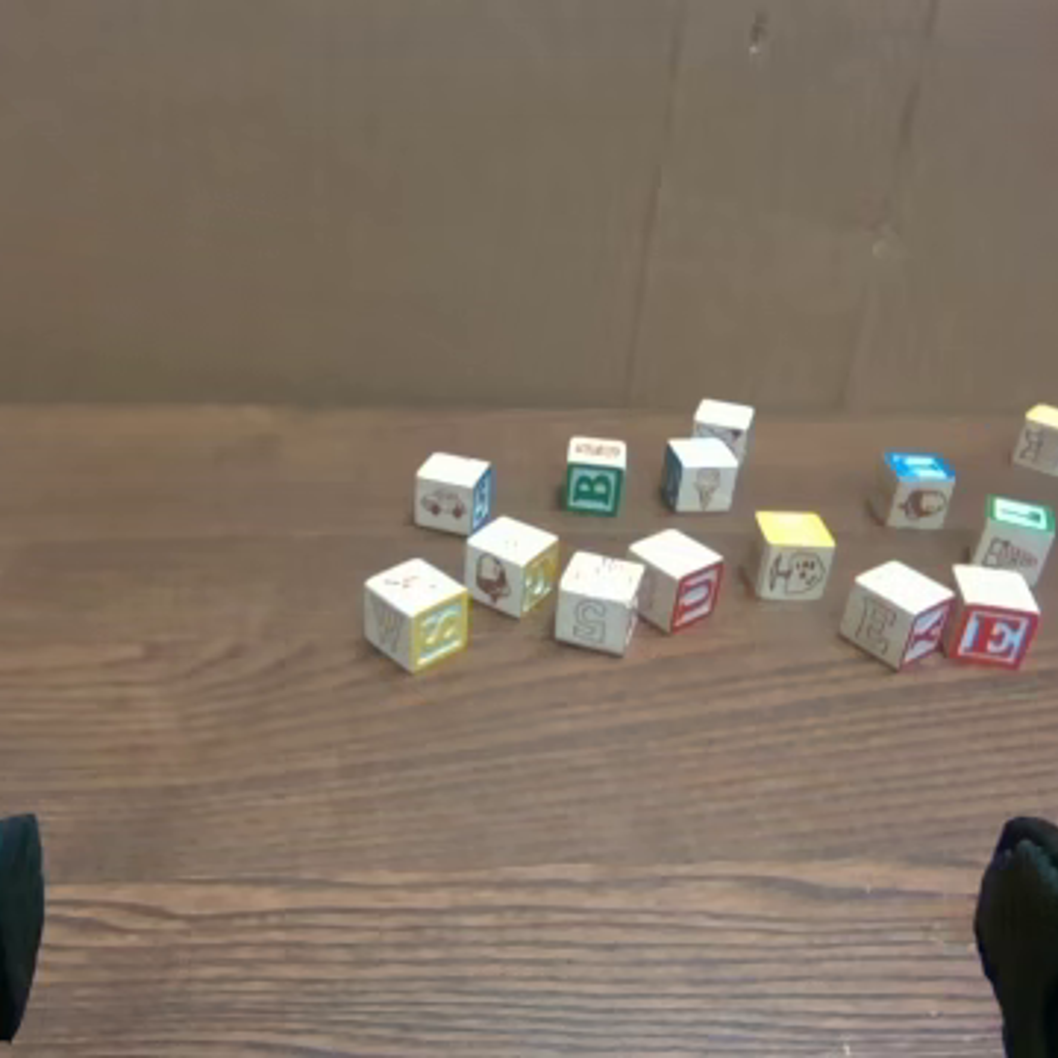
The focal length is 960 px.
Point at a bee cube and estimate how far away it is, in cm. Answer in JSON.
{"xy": [509, 548], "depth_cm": 41.2}
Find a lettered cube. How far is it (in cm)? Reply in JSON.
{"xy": [409, 592], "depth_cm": 38.2}
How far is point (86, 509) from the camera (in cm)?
48.7
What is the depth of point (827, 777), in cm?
34.3
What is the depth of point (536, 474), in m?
0.540
